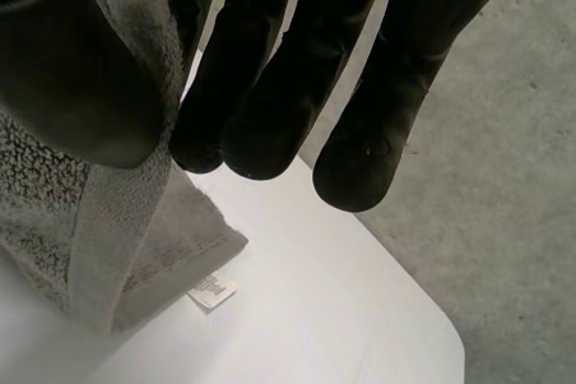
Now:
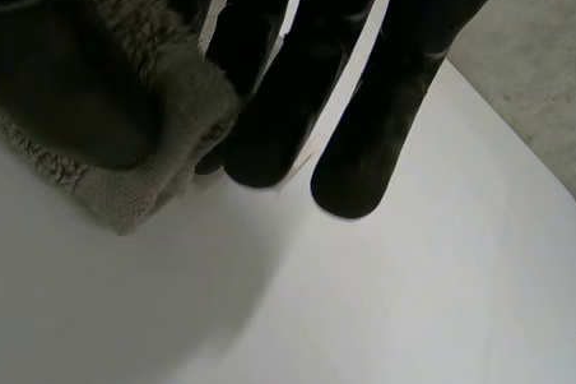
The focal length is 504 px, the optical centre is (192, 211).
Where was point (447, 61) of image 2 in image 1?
hidden
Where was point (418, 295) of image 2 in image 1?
out of view
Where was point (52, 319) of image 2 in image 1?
out of view
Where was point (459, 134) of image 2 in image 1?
[329, 291]
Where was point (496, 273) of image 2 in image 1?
out of view
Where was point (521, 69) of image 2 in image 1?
[401, 212]
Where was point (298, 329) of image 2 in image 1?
out of view
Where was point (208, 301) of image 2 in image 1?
out of view
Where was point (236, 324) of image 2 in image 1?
out of view
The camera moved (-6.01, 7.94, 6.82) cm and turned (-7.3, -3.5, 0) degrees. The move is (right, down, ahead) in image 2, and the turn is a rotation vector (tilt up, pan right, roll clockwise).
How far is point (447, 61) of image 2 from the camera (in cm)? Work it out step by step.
In image 1: hidden, so can't triangulate
Depth by eye ≈ 58.5 cm
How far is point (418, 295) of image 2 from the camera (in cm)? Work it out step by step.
In image 1: out of view, so can't triangulate
Depth by eye ≈ 22.4 cm
